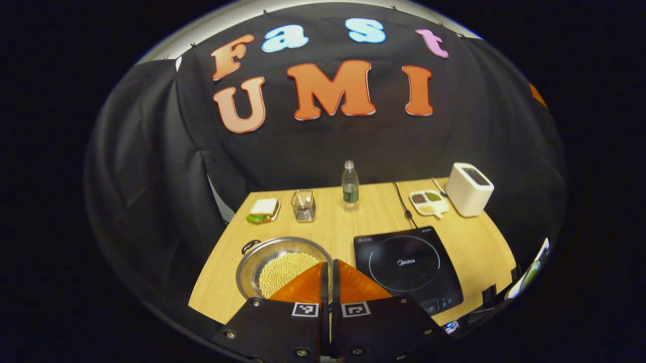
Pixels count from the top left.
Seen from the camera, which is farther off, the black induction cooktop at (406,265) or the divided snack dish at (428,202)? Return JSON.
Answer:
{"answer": "divided snack dish"}
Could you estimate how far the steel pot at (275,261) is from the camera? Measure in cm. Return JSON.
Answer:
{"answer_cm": 37.9}
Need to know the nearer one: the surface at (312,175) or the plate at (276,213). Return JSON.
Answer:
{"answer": "plate at (276,213)"}
